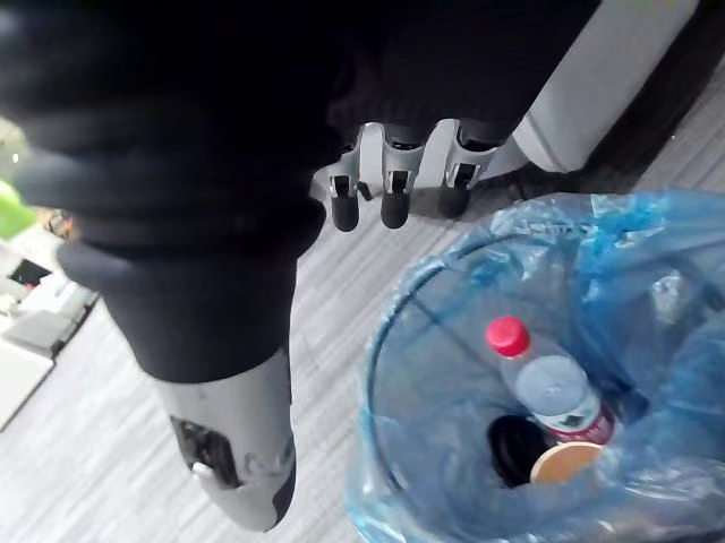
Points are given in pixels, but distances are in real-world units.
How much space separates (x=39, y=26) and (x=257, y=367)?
59 millimetres

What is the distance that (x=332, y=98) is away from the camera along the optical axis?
0.061 m

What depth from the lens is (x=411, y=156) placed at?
0.542 ft

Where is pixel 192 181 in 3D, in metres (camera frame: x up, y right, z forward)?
(0.014, -0.021, 0.046)

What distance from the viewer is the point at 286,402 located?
0.079 meters

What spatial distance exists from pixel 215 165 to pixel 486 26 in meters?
0.063

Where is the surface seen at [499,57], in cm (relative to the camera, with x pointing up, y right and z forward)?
(5.2, 3.4, 7.9)

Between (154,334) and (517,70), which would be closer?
(154,334)

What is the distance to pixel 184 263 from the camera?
5.0 cm

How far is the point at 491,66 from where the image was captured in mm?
80

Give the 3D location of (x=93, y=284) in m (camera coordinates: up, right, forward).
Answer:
(0.000, -0.045, 0.059)

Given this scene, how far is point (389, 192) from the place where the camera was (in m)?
0.210

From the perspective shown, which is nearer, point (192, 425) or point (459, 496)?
point (192, 425)

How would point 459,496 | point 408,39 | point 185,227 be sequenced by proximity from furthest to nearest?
point 459,496
point 408,39
point 185,227

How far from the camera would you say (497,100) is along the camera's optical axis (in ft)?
0.311

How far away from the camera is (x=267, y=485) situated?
0.077 metres

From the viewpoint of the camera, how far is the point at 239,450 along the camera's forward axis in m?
0.072

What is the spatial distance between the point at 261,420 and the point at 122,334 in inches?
1.28

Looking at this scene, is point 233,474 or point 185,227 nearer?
point 185,227

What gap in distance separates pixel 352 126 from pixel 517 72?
4.6 centimetres

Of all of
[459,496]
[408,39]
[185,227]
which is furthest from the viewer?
[459,496]
